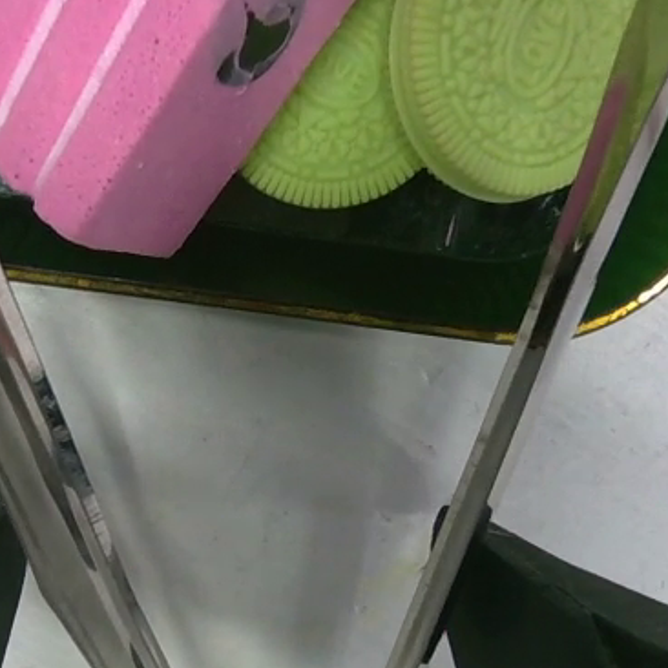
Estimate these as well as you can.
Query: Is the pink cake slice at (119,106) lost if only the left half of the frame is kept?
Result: no
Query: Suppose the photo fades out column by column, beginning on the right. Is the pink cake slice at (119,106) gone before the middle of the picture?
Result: no
